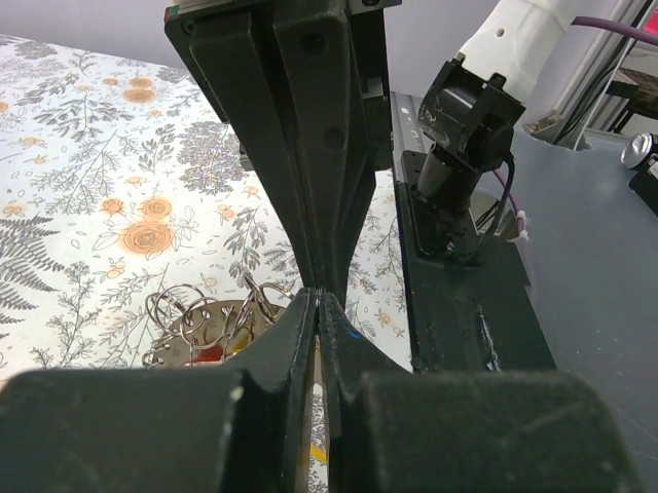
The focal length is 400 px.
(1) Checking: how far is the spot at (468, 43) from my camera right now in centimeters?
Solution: 35.9 cm
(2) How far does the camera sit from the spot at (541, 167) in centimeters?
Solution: 58.6 cm
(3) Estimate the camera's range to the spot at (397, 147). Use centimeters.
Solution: 55.6 cm
